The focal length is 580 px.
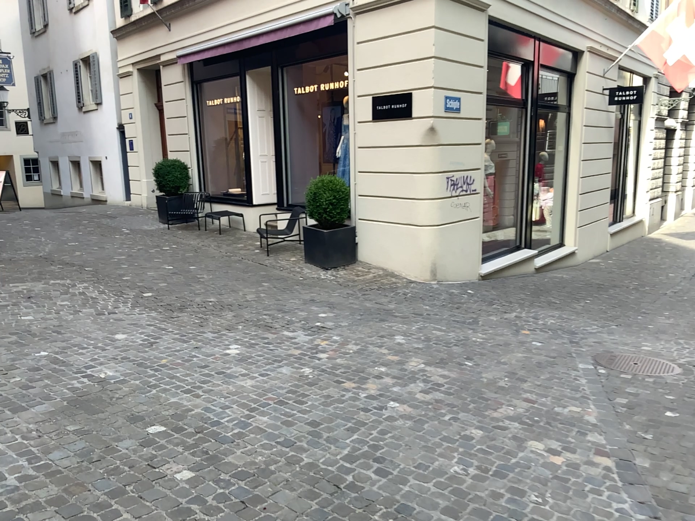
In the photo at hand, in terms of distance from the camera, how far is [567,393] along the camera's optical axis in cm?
432

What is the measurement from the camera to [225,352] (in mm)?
4758

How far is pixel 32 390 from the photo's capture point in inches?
146

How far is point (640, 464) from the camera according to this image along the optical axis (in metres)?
3.18

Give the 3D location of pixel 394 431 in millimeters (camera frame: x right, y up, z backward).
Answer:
(307, -1008, -3428)

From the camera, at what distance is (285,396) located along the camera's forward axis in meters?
3.88

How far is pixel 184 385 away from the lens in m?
3.98

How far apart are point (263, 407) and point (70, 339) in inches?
84.6

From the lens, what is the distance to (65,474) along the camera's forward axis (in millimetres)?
2711

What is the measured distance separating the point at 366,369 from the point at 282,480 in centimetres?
184

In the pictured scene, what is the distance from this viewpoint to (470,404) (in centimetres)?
396

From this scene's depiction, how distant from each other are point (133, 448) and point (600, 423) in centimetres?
285

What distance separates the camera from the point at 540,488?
2867 millimetres

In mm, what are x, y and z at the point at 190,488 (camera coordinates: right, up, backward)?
(-697, -1048, -2670)

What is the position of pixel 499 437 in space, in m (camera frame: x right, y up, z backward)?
(0.94, -1.05, -3.45)
